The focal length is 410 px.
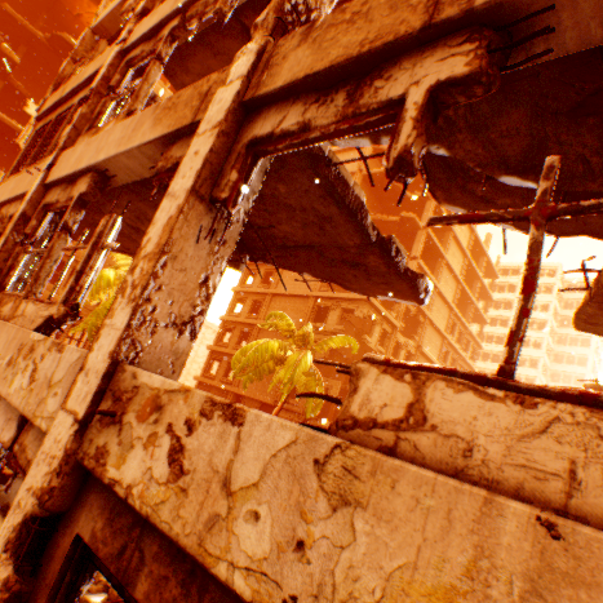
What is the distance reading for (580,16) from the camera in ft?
7.16

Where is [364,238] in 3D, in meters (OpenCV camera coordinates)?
(0.80, -0.81, 5.43)

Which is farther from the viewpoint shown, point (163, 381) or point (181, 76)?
point (181, 76)

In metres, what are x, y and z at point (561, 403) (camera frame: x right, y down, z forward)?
(0.83, 0.33, 1.37)

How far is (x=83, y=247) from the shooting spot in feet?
15.8

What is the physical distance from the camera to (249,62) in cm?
360

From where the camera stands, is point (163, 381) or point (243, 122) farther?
point (243, 122)

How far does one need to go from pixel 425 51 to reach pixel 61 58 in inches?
1283

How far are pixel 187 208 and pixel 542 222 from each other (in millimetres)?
2364

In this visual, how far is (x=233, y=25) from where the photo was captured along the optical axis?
264 inches

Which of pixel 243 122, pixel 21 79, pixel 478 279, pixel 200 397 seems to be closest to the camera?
pixel 200 397

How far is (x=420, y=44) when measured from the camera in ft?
8.40

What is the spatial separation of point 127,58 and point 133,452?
7.85m

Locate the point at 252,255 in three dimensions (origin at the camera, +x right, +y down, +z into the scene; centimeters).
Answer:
(-82, -74, 669)

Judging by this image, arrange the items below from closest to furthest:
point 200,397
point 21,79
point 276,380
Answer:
point 200,397 < point 276,380 < point 21,79

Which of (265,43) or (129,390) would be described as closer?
(129,390)

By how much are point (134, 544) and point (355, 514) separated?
141 centimetres

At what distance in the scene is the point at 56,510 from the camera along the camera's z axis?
99.5 inches

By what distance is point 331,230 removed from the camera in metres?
5.51

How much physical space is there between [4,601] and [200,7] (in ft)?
23.4

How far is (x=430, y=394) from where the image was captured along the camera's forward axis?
158 centimetres

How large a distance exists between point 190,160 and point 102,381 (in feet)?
6.25

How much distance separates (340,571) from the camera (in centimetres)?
138
